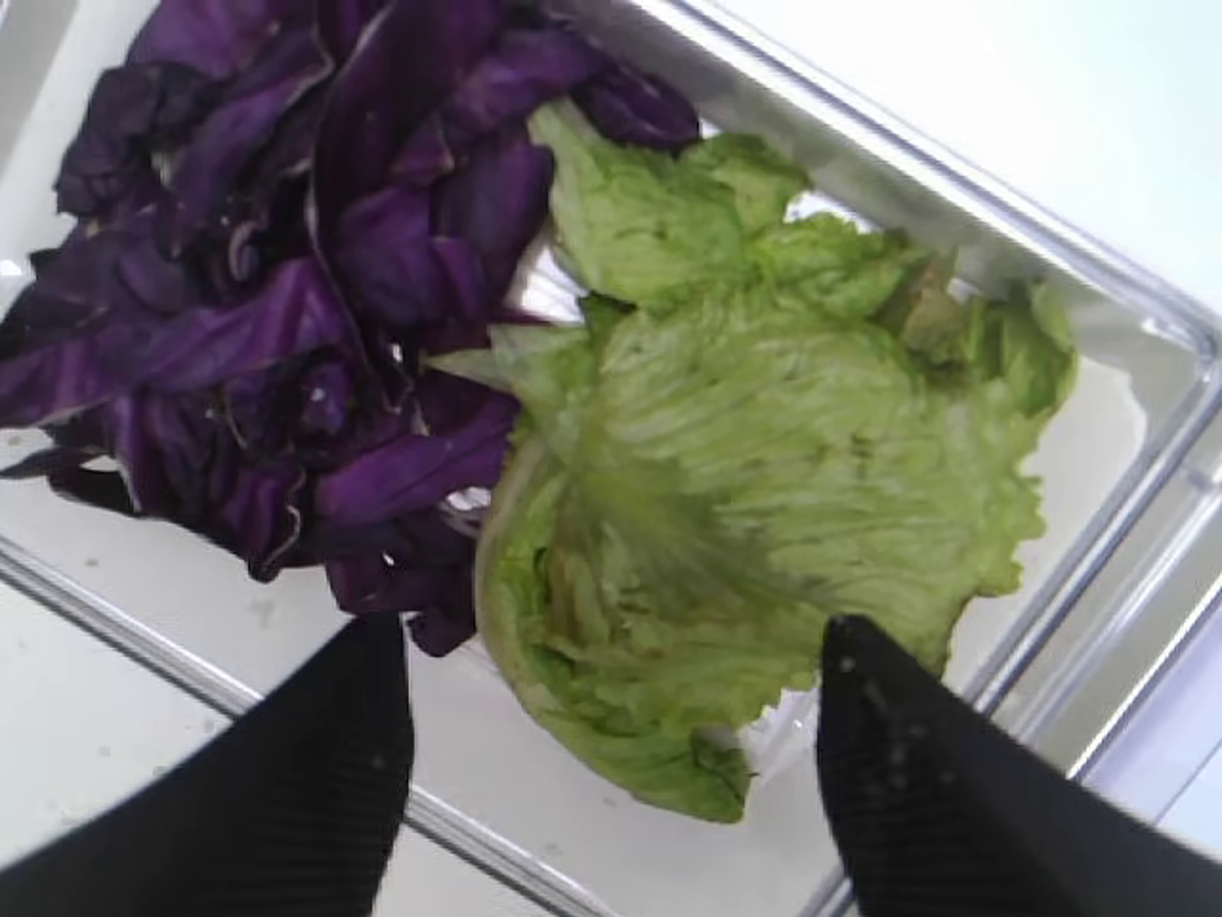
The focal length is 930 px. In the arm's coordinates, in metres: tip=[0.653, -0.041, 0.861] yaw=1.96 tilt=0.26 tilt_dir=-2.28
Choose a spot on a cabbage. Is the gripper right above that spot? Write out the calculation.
Cabbage: pixel (268, 287)
Going straight down, the gripper lands at: (641, 587)
Error right in the picture ~ -0.070 m
Error up in the picture ~ 0.050 m
Picture right, in the arm's axes = (cos(yaw), sin(yaw)) = (cos(1.96), sin(1.96)) = (-0.379, 0.925)
Picture up, in the arm's axes = (-sin(yaw), cos(yaw)) = (-0.925, -0.379)
Move = error right * picture right + error up * picture up = -0.070 * (-0.379, 0.925) + 0.050 * (-0.925, -0.379) = (-0.020, -0.084) m
Target = tip + move = (0.653, -0.041) + (-0.020, -0.084) = (0.633, -0.125) m
Distance to move = sqrt((-0.020)**2 + (-0.084)**2) = 0.086 m
Lined up (within 0.02 m)? 0.086 >= 0.02, so no
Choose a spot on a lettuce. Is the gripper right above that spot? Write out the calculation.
Lettuce: pixel (764, 497)
Going straight down, the gripper lands at: (641, 587)
Error right in the picture ~ 0.021 m
Error up in the picture ~ 0.016 m
Picture right, in the arm's axes = (cos(yaw), sin(yaw)) = (cos(1.96), sin(1.96)) = (-0.379, 0.925)
Picture up, in the arm's axes = (-sin(yaw), cos(yaw)) = (-0.925, -0.379)
Move = error right * picture right + error up * picture up = 0.021 * (-0.379, 0.925) + 0.016 * (-0.925, -0.379) = (-0.023, 0.013) m
Target = tip + move = (0.653, -0.041) + (-0.023, 0.013) = (0.630, -0.028) m
Distance to move = sqrt((-0.023)**2 + 0.013**2) = 0.026 m
Lined up (within 0.02 m)? 0.026 >= 0.02, so no
